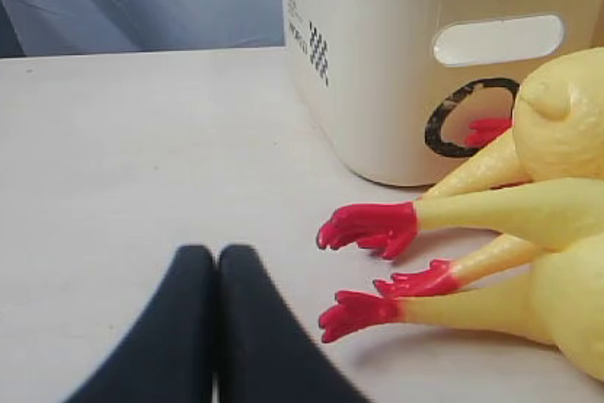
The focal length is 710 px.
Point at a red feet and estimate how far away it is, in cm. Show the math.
Pixel: (355, 310)
Edges: (319, 322), (388, 300)
Span in pixels = sqrt((388 - 319)^2 + (322 - 300)^2) = 72 px
True span: about 3.4 cm
Depth = focal length * true span / span in pixels = 710 * 3.4 / 72 = 33.5 cm
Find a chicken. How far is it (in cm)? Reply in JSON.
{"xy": [595, 296], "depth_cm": 29.2}
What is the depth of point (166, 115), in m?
0.58
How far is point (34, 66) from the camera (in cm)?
68.2
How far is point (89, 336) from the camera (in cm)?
37.4
